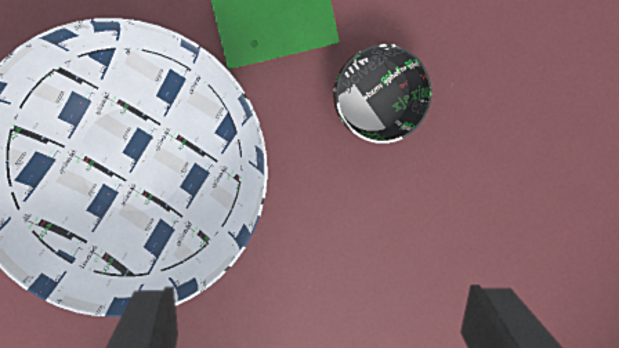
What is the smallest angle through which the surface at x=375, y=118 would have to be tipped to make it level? 0°.
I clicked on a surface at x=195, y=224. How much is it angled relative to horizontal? 38°.
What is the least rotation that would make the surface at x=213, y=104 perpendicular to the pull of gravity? 44°.
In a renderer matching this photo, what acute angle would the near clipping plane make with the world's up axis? 76°.
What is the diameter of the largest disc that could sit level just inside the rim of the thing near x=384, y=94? 7.3 cm.
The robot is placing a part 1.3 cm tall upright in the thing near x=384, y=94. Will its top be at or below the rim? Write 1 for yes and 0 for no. 1
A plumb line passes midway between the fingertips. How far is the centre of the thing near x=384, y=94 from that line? 11.9 cm.
